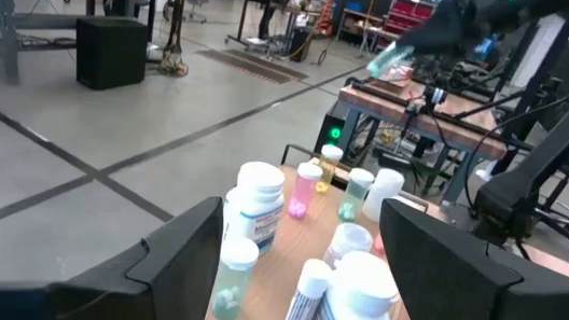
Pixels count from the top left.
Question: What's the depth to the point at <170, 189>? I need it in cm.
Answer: 204 centimeters.

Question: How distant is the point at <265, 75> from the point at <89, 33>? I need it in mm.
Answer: 2362 millimeters.

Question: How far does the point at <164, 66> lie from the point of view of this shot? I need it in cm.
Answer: 384 centimeters.

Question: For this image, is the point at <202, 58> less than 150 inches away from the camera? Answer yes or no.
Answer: No.

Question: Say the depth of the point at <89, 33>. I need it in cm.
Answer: 282 centimeters.

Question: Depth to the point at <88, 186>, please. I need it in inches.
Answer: 73 inches.

